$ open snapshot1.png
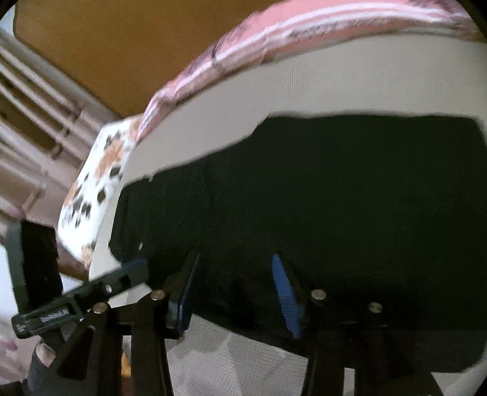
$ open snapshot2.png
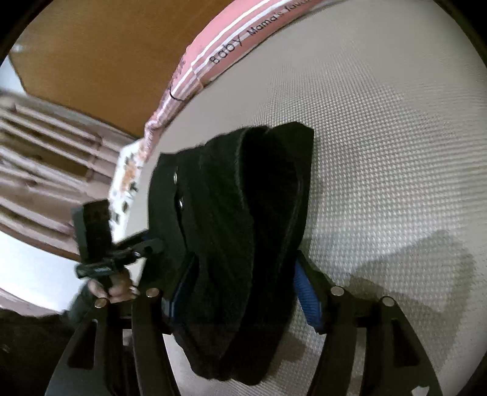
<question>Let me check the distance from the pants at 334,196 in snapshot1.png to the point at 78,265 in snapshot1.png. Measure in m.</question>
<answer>Approx. 1.200 metres</answer>
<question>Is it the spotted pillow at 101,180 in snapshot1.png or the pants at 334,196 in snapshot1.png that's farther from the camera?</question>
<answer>The spotted pillow</answer>
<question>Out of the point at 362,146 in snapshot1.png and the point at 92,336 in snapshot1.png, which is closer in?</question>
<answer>The point at 92,336 in snapshot1.png</answer>
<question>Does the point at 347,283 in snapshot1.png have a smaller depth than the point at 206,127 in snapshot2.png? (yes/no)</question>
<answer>Yes</answer>
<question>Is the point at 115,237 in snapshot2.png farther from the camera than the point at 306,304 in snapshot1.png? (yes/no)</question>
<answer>Yes</answer>
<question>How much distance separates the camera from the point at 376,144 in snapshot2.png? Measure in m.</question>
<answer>Approx. 0.092 metres</answer>
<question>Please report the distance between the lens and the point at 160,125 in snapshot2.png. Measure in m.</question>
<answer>Approx. 0.620 metres</answer>
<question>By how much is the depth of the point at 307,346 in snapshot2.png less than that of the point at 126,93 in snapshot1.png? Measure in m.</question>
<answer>0.688 metres</answer>
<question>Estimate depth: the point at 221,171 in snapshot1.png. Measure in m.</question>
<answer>Approx. 0.233 metres</answer>
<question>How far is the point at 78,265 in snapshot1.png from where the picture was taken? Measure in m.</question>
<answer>Approx. 0.767 metres</answer>
